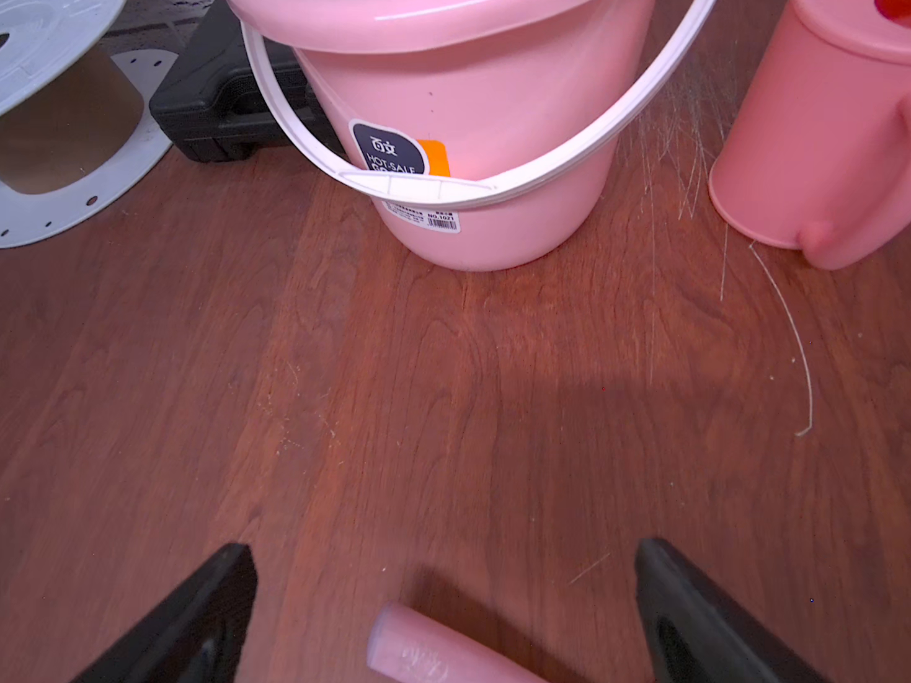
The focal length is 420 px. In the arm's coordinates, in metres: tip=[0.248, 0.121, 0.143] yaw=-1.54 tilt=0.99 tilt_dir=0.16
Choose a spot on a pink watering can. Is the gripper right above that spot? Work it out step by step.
Pink watering can: pixel (898, 44)
Going straight down, the gripper lands at: (502, 577)
Offset right in the picture ≈ 0.175 m
Offset up in the picture ≈ 0.170 m
Picture right, in the arm's axes = (cos(yaw), sin(yaw)) = (cos(-1.54), sin(-1.54)) = (0.031, -1.000)
Picture up, in the arm's axes = (-sin(yaw), cos(yaw)) = (1.000, 0.031)
Move = offset right · picture right + offset up · picture up = 0.175 · (0.031, -1.000) + 0.170 · (1.000, 0.031) = (0.175, -0.170) m
Goal = tip + move = (0.248, 0.121) + (0.175, -0.170) = (0.423, -0.049) m
Length of the move = √(0.175² + (-0.170)²) = 0.244 m
Lined up (within 0.02 m)? 0.244 ≥ 0.02, so no
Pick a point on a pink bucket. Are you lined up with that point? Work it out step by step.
Pink bucket: pixel (472, 77)
Going straight down, the gripper lands at: (502, 577)
Offset right in the picture ≈ 0.011 m, ignoring height (the point only appears left of the landing spot because of the viewpoint)
Offset up in the picture ≈ 0.148 m
Picture right, in the arm's axes = (cos(yaw), sin(yaw)) = (cos(-1.54), sin(-1.54)) = (0.031, -1.000)
Picture up, in the arm's axes = (-sin(yaw), cos(yaw)) = (1.000, 0.031)
Move = offset right · picture right + offset up · picture up = 0.011 · (0.031, -1.000) + 0.148 · (1.000, 0.031) = (0.148, -0.006) m
Goal = tip + move = (0.248, 0.121) + (0.148, -0.006) = (0.396, 0.115) m
Length of the move = √(0.148² + (-0.006)²) = 0.148 m
Lined up (within 0.02 m)? 0.148 ≥ 0.02, so no
